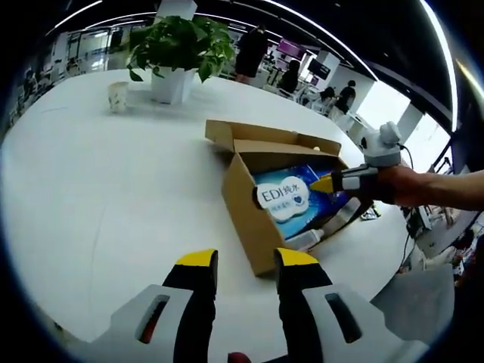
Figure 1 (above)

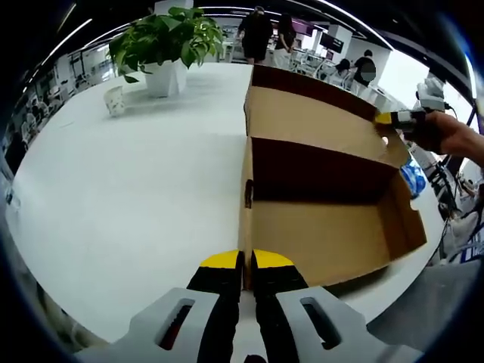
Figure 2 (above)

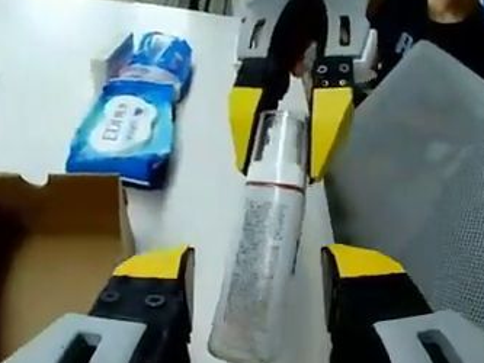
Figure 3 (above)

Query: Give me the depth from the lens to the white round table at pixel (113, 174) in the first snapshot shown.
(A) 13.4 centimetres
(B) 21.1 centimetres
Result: B
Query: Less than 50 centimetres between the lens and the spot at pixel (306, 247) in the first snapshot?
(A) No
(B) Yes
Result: B
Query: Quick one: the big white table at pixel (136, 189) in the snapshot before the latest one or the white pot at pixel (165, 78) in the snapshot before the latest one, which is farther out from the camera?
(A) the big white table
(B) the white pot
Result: B
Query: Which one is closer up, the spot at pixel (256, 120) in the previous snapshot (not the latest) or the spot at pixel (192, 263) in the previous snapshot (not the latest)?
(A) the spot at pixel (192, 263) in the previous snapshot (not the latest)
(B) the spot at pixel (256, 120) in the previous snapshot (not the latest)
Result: A
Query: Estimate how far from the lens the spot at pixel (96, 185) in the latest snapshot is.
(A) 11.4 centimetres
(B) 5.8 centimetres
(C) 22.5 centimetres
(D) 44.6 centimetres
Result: C
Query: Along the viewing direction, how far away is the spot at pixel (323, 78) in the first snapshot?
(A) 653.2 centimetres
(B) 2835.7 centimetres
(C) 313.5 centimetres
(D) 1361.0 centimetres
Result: C
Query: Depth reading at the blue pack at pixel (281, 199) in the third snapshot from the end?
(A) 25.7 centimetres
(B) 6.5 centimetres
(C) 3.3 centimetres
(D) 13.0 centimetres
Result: A
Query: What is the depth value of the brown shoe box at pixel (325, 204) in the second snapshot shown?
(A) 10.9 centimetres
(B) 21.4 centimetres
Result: B
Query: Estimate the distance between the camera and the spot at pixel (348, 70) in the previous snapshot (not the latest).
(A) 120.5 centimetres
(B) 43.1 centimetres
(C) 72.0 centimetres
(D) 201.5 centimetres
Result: D
